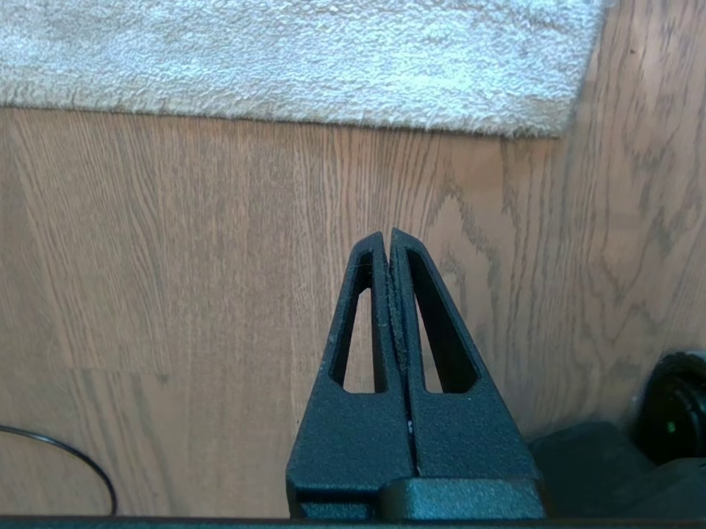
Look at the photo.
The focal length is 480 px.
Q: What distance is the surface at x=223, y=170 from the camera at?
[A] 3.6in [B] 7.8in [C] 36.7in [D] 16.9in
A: [D]
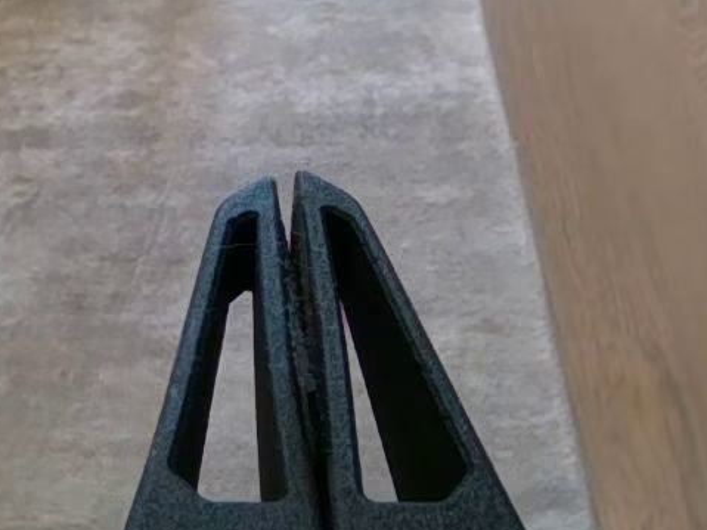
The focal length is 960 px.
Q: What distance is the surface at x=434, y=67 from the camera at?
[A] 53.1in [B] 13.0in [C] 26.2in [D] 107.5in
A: [A]
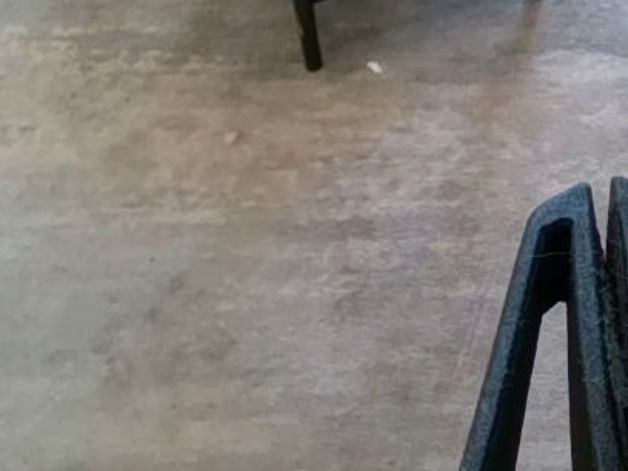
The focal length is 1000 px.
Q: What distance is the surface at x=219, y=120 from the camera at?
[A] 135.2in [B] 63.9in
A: [B]
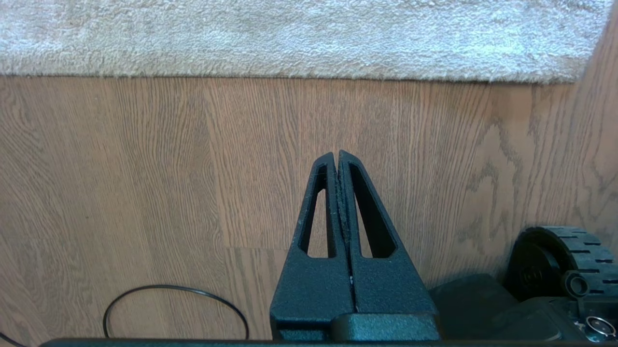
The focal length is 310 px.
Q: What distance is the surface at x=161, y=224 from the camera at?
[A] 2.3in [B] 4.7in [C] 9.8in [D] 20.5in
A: [D]
